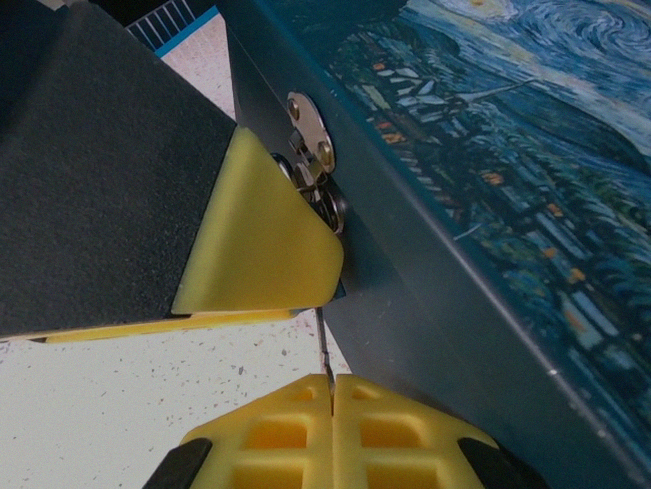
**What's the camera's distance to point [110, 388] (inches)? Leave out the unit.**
9.6

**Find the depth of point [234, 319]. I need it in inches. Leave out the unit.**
3.0

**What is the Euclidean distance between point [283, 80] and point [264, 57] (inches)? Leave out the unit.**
0.4

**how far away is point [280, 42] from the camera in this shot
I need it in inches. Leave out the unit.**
3.5

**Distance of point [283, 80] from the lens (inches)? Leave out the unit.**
3.7

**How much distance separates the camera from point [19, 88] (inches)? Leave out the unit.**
2.4

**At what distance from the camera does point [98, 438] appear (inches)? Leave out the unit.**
8.9

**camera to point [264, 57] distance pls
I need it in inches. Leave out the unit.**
3.9

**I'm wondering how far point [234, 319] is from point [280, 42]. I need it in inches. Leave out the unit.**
2.4

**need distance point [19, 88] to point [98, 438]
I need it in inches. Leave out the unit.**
9.0

